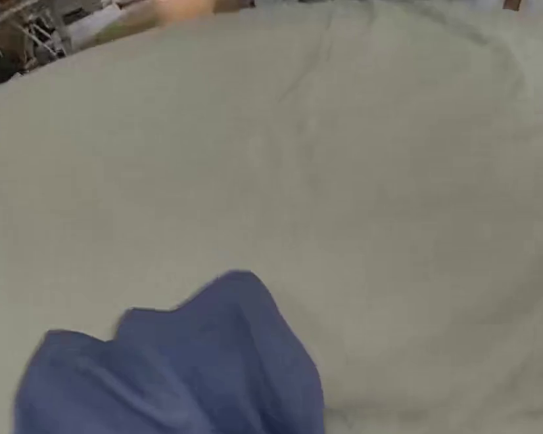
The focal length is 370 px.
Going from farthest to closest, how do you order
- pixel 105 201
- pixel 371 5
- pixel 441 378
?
pixel 371 5 > pixel 105 201 > pixel 441 378

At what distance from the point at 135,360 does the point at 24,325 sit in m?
0.077

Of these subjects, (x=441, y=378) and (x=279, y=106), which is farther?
(x=279, y=106)

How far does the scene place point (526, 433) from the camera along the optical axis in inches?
4.12

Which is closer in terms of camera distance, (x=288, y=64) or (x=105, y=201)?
(x=105, y=201)

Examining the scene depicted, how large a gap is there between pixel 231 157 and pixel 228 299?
0.101m

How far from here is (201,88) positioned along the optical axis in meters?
0.357

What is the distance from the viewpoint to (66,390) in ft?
0.634

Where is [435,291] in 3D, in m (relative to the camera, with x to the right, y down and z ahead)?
(0.075, 0.032, 0.158)

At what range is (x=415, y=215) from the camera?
0.631 feet

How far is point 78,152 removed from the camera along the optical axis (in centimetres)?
32.5

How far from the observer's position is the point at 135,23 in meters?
1.407

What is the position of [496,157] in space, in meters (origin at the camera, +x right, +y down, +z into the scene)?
(0.145, -0.048, 0.219)

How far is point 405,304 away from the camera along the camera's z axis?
157 millimetres

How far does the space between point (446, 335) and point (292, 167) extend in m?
0.139

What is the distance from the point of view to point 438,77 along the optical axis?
0.306 meters

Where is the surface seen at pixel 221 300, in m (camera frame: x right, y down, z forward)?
(-0.029, 0.046, 0.205)

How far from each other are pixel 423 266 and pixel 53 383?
0.230m

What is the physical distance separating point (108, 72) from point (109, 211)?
0.341 m

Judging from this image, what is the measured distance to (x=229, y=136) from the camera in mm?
279

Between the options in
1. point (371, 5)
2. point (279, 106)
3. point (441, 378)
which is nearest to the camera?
point (441, 378)

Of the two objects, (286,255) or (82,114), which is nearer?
(286,255)

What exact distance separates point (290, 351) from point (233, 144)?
0.504 feet
